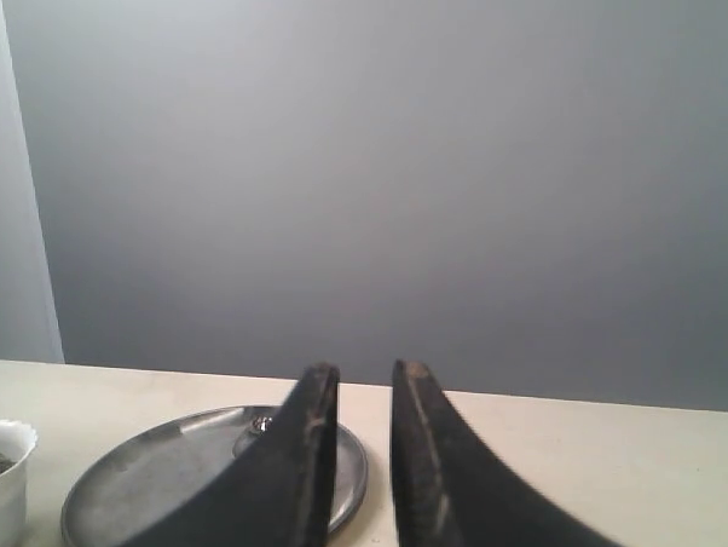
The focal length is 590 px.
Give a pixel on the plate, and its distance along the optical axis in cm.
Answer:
(154,482), 55.8 cm

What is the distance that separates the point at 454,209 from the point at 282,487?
0.761 m

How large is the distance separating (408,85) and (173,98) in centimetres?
34.5

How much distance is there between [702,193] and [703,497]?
0.399 metres

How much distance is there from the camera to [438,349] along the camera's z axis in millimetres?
877

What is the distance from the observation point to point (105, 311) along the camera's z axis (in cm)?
99.9

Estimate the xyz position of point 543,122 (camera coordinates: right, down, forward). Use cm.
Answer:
(23.1, -19.4, 76.0)

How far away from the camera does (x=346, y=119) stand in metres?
0.812

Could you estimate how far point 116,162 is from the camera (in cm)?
91.7

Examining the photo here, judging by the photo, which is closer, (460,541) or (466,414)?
(460,541)

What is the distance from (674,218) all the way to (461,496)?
792 millimetres

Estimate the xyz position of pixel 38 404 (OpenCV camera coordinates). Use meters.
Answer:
(-0.414, 0.166, 0.777)

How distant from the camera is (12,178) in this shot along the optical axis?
3.284 ft

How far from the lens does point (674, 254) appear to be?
2.534 feet

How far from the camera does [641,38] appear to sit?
0.711 m

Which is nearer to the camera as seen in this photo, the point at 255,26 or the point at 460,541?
the point at 460,541

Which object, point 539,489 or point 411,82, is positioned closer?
point 539,489

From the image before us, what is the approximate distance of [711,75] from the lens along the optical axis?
27.83 inches
